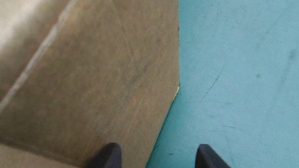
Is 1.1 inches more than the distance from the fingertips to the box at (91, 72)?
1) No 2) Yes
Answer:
1)
